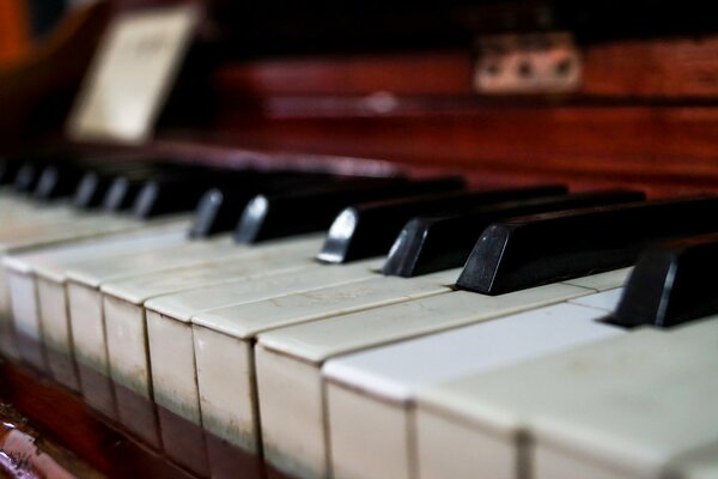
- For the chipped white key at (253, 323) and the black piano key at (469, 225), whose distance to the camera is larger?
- The black piano key is farther.
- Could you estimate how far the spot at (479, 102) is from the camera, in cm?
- Somewhere near 49.3 cm.
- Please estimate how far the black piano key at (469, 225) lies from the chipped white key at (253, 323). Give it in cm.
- It comes to 7.8 cm.
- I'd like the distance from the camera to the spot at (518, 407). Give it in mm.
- Close to 258 mm.
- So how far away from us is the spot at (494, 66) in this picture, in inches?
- Somewhere near 19.0 in.
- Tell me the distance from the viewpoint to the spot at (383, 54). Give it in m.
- That's 0.548 m.
